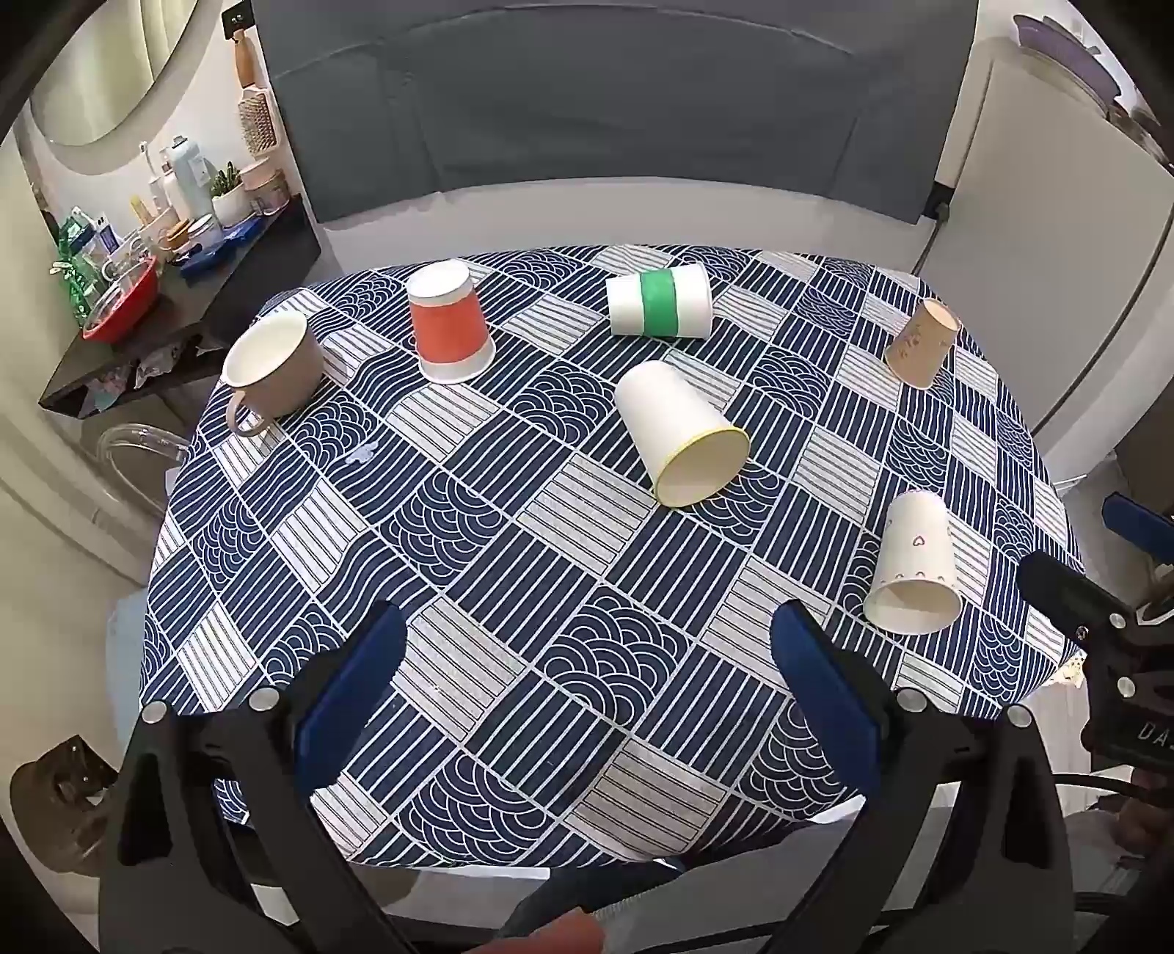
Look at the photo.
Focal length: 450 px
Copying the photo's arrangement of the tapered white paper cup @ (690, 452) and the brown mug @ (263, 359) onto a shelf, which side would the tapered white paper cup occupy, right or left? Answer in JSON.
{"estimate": "right"}
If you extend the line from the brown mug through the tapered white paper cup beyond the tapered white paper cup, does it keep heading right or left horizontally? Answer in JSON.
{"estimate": "right"}
